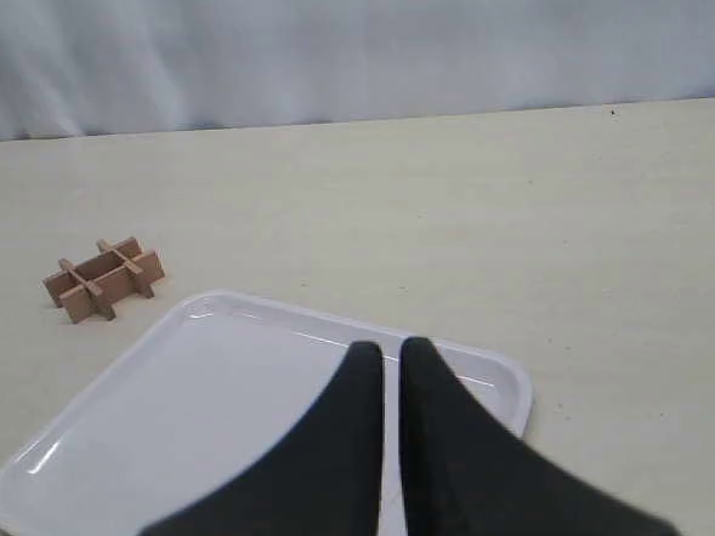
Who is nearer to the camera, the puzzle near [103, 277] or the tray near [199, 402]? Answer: the tray
